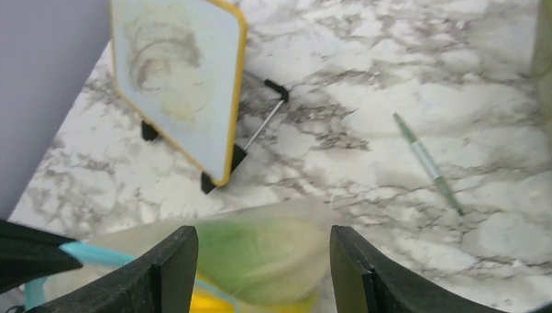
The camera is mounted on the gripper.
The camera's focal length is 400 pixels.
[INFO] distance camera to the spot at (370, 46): 52 centimeters
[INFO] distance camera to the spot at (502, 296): 35 centimeters
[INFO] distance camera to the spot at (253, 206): 49 centimeters
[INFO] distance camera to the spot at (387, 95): 48 centimeters
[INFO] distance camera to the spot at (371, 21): 53 centimeters
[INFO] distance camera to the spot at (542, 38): 34 centimeters
